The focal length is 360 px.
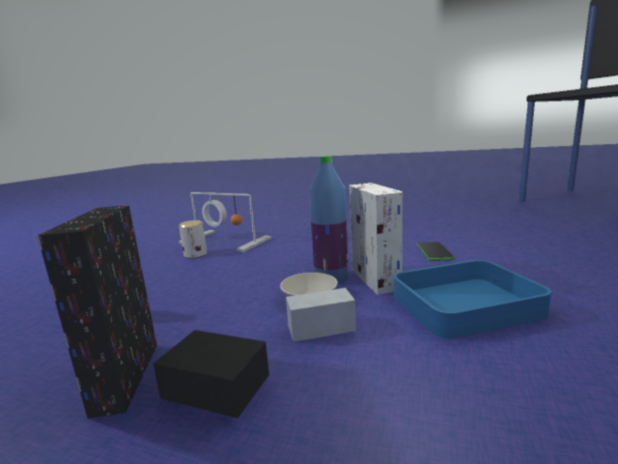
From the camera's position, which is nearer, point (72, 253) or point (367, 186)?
point (72, 253)

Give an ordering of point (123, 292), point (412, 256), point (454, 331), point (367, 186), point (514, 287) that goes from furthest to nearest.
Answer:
1. point (412, 256)
2. point (367, 186)
3. point (514, 287)
4. point (454, 331)
5. point (123, 292)

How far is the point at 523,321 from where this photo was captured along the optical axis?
0.67 m

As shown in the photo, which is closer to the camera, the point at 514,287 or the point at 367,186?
the point at 514,287

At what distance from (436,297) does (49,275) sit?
0.70m

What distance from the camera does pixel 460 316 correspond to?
2.068ft

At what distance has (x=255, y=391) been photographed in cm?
53.3

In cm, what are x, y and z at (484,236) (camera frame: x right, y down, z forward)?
(57.9, 1.4, 119.2)

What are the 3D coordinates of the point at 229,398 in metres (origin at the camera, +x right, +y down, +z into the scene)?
(-0.107, 0.224, 0.485)

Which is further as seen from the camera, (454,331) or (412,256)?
(412,256)

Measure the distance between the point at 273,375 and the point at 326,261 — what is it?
356 mm

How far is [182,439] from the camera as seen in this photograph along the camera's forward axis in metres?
0.46

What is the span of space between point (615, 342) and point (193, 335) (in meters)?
0.70

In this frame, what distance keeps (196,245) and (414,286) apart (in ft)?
2.25

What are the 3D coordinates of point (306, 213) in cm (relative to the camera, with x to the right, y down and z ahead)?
(-1.1, -8.9, 170.3)

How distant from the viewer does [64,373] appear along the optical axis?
613 millimetres

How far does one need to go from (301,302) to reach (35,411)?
434mm

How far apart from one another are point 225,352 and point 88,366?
0.593 feet

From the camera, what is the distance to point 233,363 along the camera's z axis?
1.664ft

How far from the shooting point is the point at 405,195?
1.97 meters

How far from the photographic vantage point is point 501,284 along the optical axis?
0.81 metres

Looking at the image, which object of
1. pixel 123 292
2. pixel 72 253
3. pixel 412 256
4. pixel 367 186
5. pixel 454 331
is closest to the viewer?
pixel 72 253

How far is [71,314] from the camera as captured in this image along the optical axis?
0.47m
